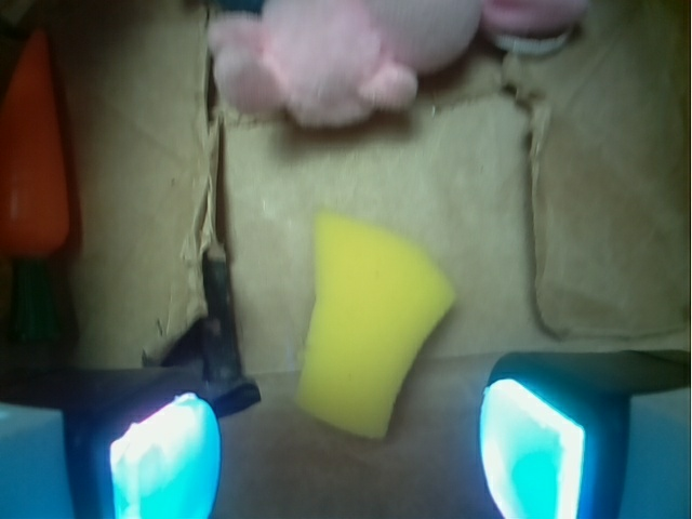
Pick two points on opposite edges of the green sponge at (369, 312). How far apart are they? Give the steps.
Physical size ~ 5.7 cm
Opposite edges: (335, 426), (393, 234)
Apparent size = sqrt((393 - 335)**2 + (426 - 234)**2) = 201 px
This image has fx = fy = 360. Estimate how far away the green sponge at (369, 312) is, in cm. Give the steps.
Distance = focal length * physical size / apparent size = 360 * 5.7 / 201 = 10.2 cm
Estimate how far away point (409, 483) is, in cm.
11.8
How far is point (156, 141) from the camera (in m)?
0.13
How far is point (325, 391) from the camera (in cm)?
10.1
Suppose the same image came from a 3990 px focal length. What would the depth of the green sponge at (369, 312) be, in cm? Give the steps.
Distance = focal length * physical size / apparent size = 3990 * 5.7 / 201 = 113.1 cm
